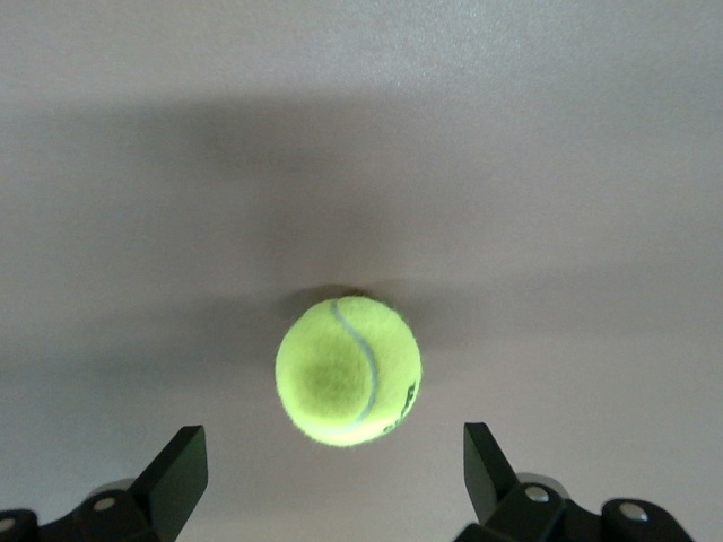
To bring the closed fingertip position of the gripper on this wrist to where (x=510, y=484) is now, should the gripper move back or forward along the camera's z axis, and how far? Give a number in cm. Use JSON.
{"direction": "back", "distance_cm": 5.1}

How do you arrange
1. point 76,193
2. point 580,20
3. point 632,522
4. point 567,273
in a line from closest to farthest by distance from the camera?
1. point 632,522
2. point 580,20
3. point 76,193
4. point 567,273

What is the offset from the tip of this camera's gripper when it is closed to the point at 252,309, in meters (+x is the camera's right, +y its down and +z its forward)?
(-0.046, -0.041, 0.060)

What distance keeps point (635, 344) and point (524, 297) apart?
0.072 m

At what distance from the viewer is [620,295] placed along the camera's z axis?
0.735 ft

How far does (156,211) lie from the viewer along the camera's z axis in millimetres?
202

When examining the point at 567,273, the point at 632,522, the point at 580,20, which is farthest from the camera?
the point at 567,273

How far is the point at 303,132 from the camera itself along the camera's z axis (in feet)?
0.621

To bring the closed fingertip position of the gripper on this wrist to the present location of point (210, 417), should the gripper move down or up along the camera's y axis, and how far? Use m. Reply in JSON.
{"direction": "down", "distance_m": 0.024}

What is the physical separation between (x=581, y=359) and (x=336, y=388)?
14.4 cm

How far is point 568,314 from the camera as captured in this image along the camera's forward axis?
0.228m

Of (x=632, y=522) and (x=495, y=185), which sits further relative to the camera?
(x=495, y=185)

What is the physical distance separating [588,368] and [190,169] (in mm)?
231

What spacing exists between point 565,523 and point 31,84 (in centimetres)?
24.2

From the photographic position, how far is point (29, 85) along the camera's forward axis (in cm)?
18.0

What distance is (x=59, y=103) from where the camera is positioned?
18.3cm

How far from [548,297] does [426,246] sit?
0.230 feet

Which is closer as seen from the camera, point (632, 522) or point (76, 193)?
point (632, 522)

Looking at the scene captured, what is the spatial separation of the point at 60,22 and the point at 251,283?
0.131m

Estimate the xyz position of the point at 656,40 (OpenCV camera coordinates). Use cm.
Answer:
(12.0, -9.5, 17.8)

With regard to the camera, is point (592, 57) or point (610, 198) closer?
point (592, 57)

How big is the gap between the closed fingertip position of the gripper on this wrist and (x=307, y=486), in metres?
0.136

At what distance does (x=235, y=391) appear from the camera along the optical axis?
0.244m

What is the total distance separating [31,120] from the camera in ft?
0.607

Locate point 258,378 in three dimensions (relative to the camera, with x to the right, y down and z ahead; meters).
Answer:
(-0.058, 0.059, 0.241)

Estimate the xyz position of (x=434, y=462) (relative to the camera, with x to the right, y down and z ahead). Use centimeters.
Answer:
(4.3, 11.7, 26.8)

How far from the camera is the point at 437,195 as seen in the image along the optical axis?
0.662 feet
